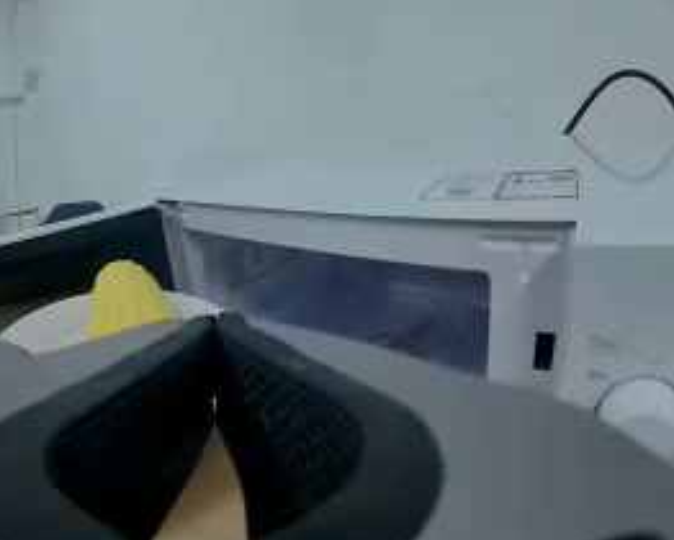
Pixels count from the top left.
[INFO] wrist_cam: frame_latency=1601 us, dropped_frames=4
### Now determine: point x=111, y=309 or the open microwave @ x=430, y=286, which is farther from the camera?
The more distant is the open microwave @ x=430, y=286.

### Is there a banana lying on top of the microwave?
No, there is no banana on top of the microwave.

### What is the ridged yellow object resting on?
A white plate or dish

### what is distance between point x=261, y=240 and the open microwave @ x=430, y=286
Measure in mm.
Around 282 millimeters, point to point.

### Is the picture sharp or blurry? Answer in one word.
Blurry

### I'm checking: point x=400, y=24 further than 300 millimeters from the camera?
yes

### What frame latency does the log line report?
The log line reports a frame latency of 1601 us.

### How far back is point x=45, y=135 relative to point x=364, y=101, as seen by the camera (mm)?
936 millimeters, approximately.

